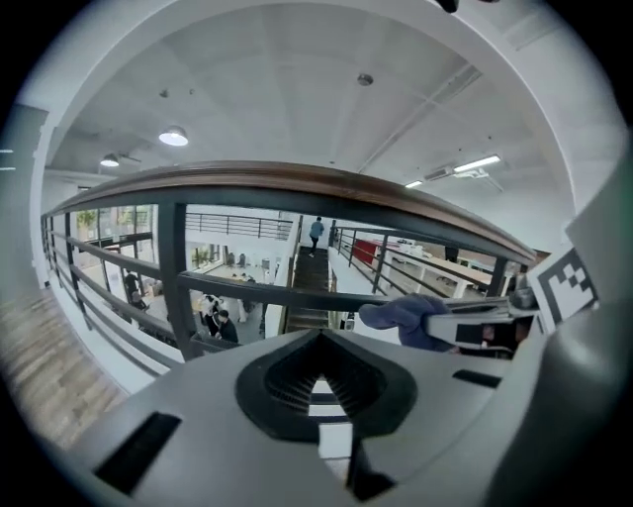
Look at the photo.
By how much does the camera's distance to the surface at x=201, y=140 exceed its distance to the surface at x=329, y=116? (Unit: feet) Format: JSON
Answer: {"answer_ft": 1.8}
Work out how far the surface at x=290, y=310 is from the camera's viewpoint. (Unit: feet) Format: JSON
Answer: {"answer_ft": 14.7}
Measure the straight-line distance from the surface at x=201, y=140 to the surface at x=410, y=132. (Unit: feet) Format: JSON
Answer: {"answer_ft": 20.7}
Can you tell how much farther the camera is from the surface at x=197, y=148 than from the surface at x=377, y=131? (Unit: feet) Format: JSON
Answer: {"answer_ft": 2.3}
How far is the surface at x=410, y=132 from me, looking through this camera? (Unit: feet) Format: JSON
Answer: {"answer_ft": 8.6}
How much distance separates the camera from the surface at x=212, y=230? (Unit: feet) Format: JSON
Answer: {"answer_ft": 20.5}
